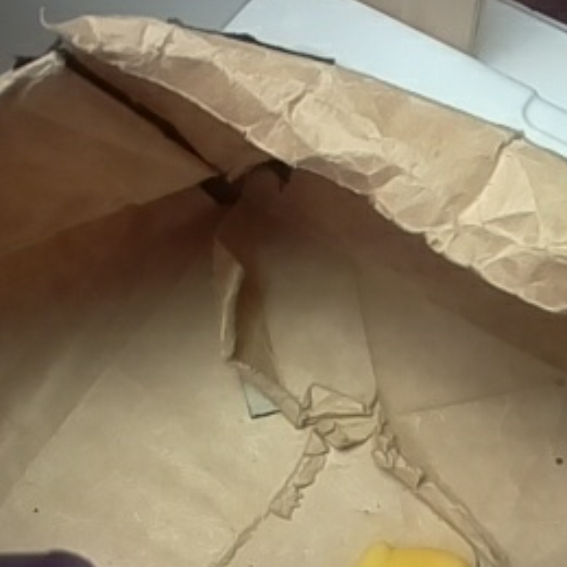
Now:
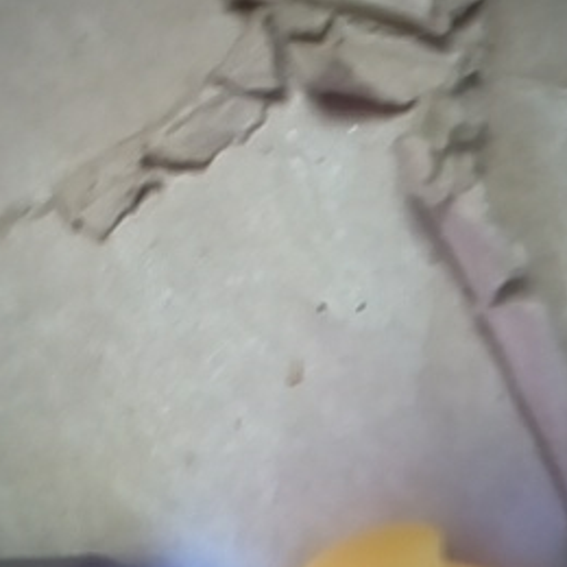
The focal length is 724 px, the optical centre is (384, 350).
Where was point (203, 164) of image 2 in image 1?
[312, 482]
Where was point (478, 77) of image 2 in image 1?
[386, 421]
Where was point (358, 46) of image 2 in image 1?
[346, 426]
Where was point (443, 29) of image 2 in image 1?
[369, 411]
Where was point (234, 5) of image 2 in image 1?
[300, 427]
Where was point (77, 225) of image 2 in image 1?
[280, 516]
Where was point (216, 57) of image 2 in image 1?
[302, 447]
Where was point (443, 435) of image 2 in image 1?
[418, 535]
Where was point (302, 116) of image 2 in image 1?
[336, 455]
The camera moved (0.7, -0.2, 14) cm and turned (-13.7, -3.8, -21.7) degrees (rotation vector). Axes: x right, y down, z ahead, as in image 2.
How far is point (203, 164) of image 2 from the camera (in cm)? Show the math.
In image 1: (312, 482)
Lens distortion: small
Corrected for the turn = (312, 482) rotated by (13.7, 3.8, 21.7) degrees = (349, 285)
Shift in x = 349 - 203 = 146 px
Pixels from centre = 349 - 384 = -35 px
Depth = (focal length × move right - pixels from centre × move ahead) / shift = (724 × 0.7 - (-35) × 14) / 146 = (506.8 - (-490)) / 146 = 996.8 / 146 = 6.8 cm
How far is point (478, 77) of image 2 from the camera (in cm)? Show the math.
In image 1: (386, 421)
Lens distortion: small
Corrected for the turn = (386, 421) rotated by (13.7, 3.8, 21.7) degrees = (439, 256)
Shift in y = 256 - 77 = 179 px
Pixels from centre = 256 - 350 = -94 px
Depth = (focal length × move down - pixels from centre × move ahead) / shift = (724 × (-0.2) - (-94) × 14) / 179 = (-144.8 - (-1316)) / 179 = 1171.2 / 179 = 6.5 cm
